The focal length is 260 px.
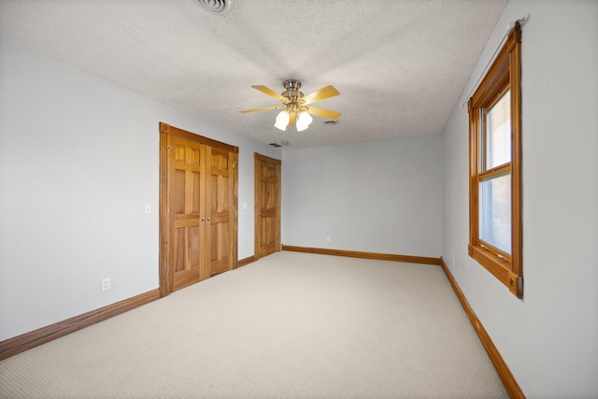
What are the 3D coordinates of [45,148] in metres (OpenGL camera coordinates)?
(-2.19, 0.44, -2.21)

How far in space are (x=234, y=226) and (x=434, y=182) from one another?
3804mm

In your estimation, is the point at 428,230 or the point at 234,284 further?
the point at 428,230

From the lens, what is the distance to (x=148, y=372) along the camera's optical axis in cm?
179

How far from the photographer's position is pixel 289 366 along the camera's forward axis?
72.4 inches

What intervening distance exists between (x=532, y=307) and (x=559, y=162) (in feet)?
2.48

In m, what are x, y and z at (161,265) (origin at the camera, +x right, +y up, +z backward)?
(-1.73, -0.83, -3.22)

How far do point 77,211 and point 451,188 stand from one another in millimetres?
4494

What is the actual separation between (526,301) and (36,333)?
3536 mm

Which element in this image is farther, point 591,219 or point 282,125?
point 282,125

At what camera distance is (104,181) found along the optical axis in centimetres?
264

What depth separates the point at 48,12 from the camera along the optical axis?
5.64 ft

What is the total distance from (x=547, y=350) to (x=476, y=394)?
619 millimetres

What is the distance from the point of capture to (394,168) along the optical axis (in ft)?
16.8

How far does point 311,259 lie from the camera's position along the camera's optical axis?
5254mm

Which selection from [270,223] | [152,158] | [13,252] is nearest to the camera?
[13,252]

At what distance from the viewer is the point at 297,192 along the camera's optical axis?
6023 millimetres

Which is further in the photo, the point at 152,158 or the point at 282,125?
the point at 152,158

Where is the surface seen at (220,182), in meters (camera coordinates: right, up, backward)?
(-1.31, 0.28, -4.24)

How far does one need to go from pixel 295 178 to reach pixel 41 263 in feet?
14.8

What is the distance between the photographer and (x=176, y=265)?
3438mm

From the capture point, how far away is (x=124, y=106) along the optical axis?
2.84 meters

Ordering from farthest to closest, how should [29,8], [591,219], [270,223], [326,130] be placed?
1. [270,223]
2. [326,130]
3. [29,8]
4. [591,219]
